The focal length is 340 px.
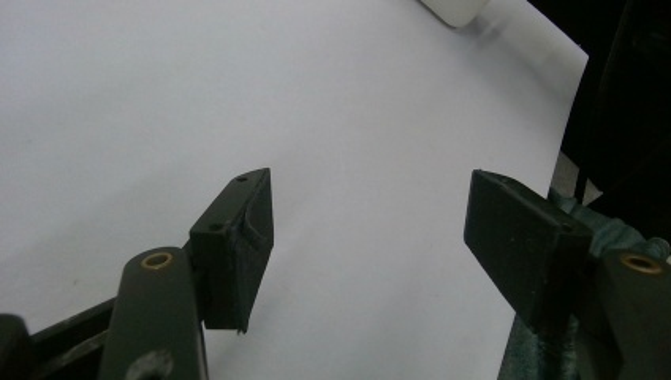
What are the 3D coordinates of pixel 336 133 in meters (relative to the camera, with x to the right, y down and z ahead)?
(0.000, -0.037, 0.222)

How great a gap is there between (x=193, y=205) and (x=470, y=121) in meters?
0.231

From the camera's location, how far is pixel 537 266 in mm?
78

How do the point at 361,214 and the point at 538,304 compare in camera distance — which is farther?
the point at 361,214

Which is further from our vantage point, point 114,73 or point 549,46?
point 549,46

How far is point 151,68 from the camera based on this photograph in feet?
0.619

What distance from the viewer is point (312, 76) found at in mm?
237

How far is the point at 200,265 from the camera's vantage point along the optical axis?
7.3 centimetres

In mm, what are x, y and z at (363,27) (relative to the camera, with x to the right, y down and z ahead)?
(23, -137, 288)

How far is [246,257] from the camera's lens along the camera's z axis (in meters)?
0.081

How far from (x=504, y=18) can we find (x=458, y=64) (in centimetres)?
15.2

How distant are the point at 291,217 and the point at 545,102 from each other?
1.052 ft

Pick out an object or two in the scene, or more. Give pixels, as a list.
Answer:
- white bin [451, 8]

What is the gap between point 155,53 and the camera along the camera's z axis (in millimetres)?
194

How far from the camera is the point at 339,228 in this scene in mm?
192

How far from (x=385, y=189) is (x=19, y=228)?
17.7 centimetres

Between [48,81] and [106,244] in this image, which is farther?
[48,81]

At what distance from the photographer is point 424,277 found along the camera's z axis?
0.200 m
